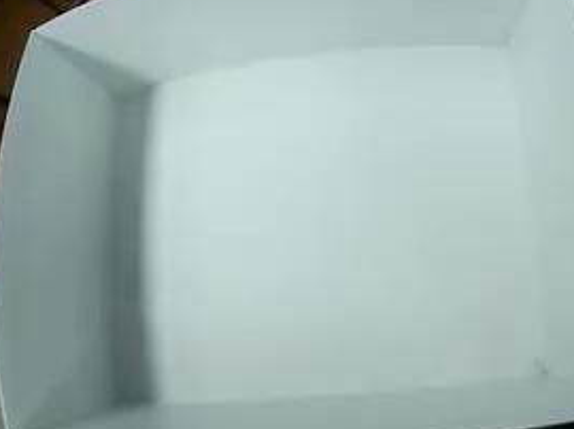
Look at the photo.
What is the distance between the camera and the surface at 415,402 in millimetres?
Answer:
267
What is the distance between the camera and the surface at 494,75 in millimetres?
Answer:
351
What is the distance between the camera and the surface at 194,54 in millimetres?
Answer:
377
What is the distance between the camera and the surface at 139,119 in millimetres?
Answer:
414
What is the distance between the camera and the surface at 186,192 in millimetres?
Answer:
385
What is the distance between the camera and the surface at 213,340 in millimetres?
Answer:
353
